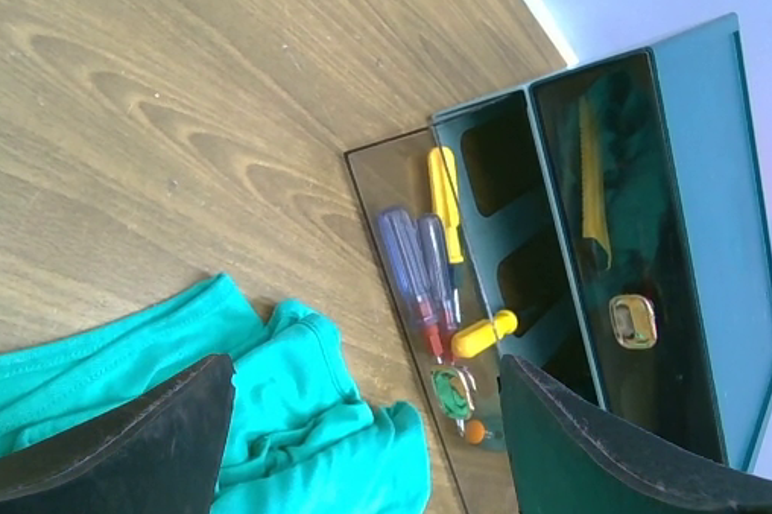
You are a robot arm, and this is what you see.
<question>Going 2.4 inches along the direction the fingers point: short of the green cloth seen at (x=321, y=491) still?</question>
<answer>no</answer>
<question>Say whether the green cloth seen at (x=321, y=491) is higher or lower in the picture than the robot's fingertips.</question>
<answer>lower</answer>
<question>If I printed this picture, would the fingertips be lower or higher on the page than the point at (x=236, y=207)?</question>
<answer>lower</answer>
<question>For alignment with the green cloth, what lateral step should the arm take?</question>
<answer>left by 1.0 inches</answer>
